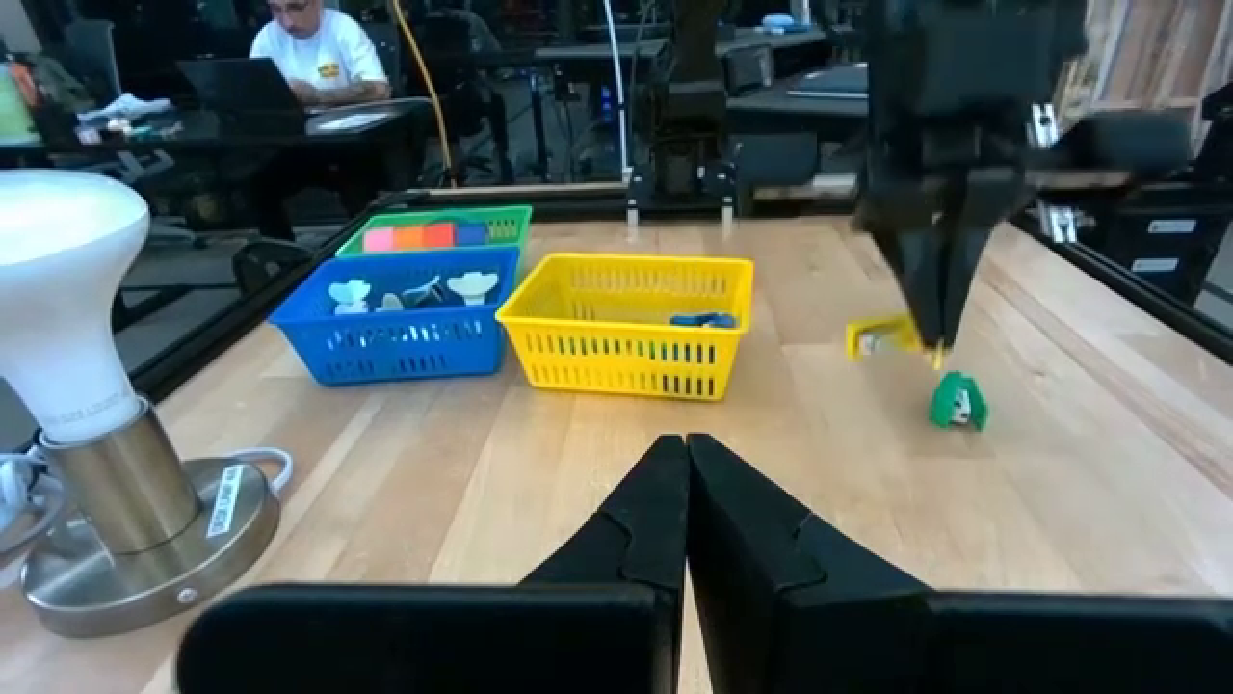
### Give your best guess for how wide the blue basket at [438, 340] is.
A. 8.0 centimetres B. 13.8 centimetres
B

